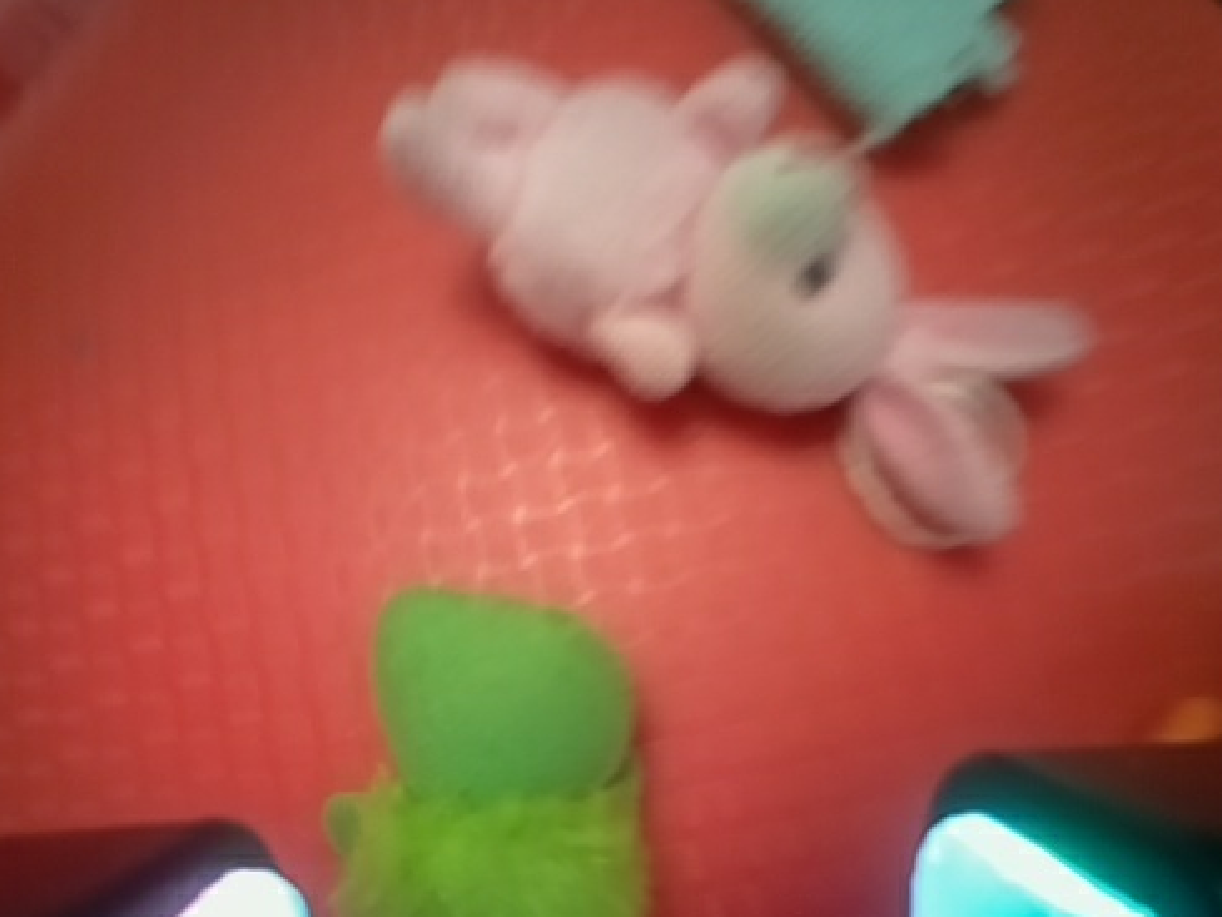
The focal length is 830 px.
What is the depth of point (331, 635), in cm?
14.3
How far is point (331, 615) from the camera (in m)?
0.143
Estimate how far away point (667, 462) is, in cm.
14.3
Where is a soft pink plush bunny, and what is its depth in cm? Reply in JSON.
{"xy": [672, 246], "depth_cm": 11.8}
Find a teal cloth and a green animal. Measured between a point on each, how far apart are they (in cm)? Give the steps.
Teal cloth: at (895, 41), depth ≈ 14.2 cm
Green animal: at (489, 905), depth ≈ 9.9 cm
Gap in the image plane ≈ 15.1 cm
Depth gap = 14.2 - 9.9 = 4.3 cm
Total distance = sqrt(gap in the image plane^2 + depth gap^2) = sqrt(15.1^2 + 4.3^2) = 15.7 cm
